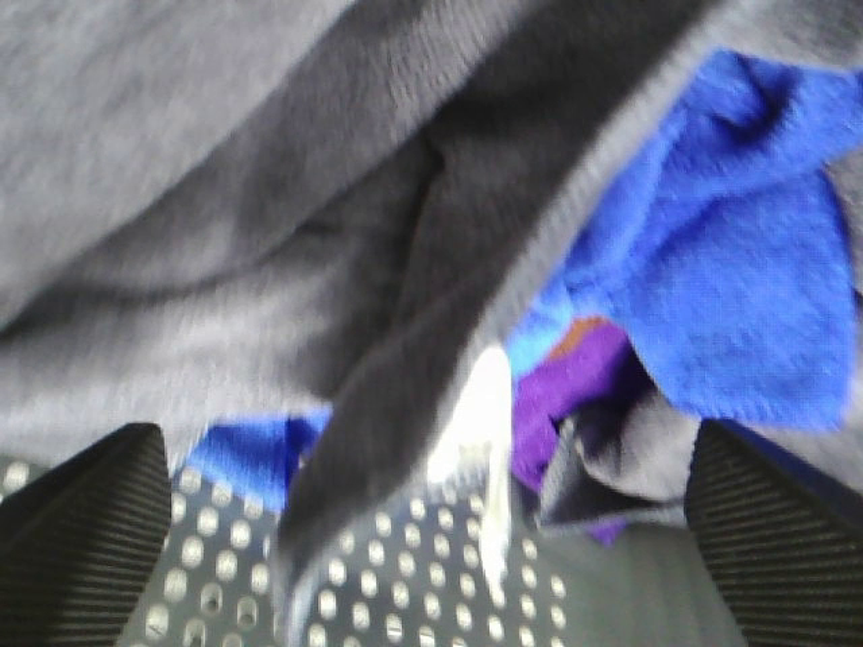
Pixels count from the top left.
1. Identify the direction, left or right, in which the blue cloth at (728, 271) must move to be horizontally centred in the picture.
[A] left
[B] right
A
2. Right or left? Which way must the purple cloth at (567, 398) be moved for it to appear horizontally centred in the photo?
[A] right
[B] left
B
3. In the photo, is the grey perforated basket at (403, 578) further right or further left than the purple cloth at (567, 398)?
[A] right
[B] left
B
